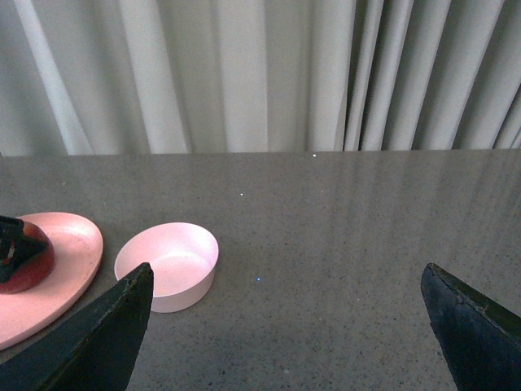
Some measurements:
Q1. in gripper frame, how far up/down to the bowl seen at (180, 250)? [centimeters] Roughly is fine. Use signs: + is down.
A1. 22

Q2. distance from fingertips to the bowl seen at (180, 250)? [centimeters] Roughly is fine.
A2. 37

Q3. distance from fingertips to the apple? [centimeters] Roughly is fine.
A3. 41

